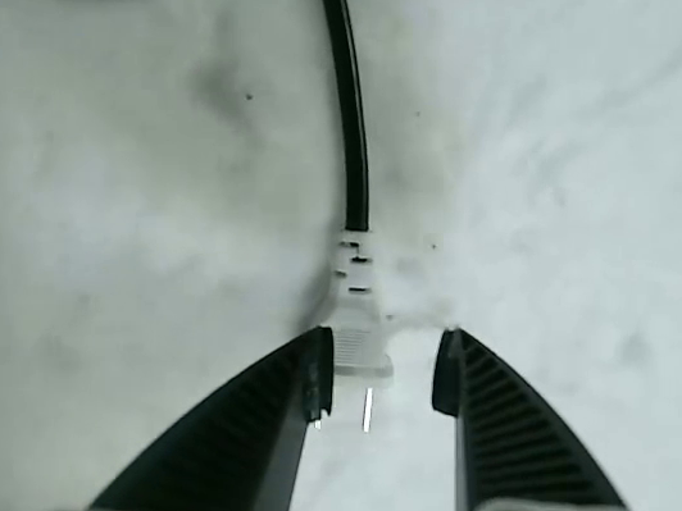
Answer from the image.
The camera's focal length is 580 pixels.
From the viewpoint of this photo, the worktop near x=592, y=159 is 0.132 meters away.
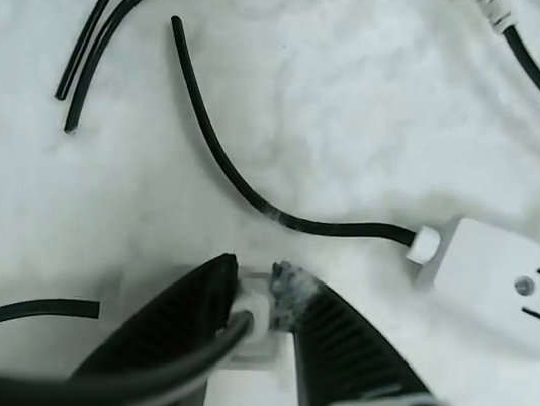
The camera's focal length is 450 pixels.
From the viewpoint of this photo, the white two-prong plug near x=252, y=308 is 0.117 meters away.
